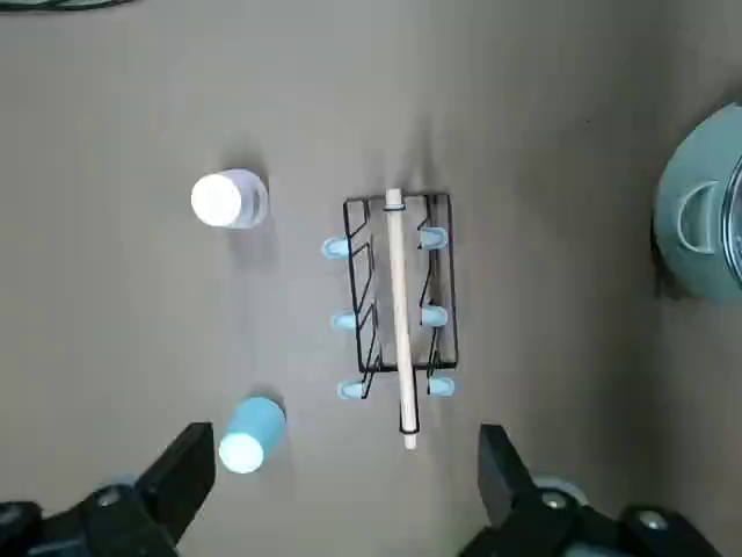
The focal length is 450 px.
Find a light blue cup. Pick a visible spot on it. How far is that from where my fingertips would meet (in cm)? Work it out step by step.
Where the fingertips would meet: pixel (349, 431), depth ≈ 15.6 cm
Light blue cup: pixel (256, 428), depth ≈ 56.5 cm
Forward = object depth - fingertip depth = 56.5 - 15.6 = 40.9 cm
Right of the fingertips ≈ -13.8 cm
Down from the fingertips ≈ 13.0 cm
Distance = sqrt(forward^2 + right^2 + down^2) = sqrt(40.9^2 + (-13.8)^2 + 13.0^2) = 45.1 cm
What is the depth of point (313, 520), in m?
0.66
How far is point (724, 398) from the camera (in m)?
0.60
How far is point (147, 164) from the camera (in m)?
0.57
